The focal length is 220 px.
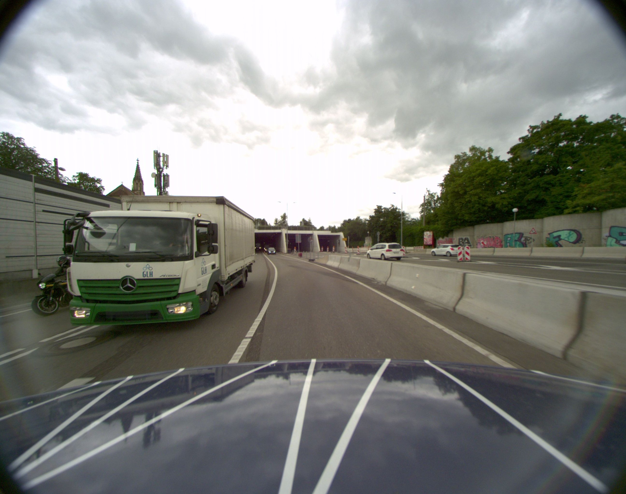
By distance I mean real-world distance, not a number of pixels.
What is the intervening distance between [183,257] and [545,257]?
87.6 feet

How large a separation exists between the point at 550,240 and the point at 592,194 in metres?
5.14

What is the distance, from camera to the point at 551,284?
794 cm

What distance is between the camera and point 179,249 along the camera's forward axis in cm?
567

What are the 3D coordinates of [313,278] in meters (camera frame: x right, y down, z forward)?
(-0.05, 1.52, 11.33)

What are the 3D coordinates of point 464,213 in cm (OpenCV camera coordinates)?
(2176, -525, 3177)

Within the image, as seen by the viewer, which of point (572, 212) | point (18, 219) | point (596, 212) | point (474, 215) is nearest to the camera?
point (18, 219)

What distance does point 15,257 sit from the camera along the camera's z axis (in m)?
8.71

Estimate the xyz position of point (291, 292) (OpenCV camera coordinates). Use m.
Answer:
(-0.86, 1.63, 8.35)

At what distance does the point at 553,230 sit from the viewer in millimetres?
22700

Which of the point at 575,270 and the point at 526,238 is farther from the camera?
the point at 526,238

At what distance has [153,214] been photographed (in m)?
5.78

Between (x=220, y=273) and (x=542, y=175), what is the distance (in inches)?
1737

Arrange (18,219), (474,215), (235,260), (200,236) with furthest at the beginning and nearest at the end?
(474,215)
(18,219)
(235,260)
(200,236)

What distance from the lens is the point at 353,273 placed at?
1211 cm

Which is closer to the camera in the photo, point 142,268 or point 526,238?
point 142,268

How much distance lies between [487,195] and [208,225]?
35995 millimetres

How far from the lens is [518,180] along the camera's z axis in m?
33.6

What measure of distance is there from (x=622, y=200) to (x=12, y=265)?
41590mm

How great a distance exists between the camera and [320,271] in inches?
588

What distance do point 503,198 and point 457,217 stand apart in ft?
21.5

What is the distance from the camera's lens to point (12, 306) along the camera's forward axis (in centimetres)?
736

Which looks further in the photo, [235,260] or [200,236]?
[235,260]
